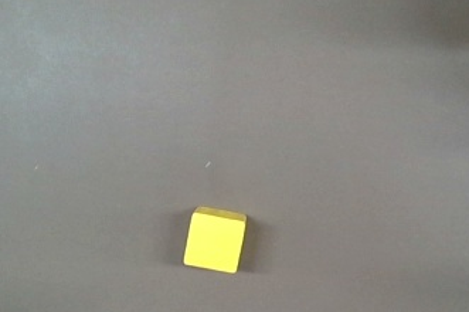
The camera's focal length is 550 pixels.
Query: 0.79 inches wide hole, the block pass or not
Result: No.
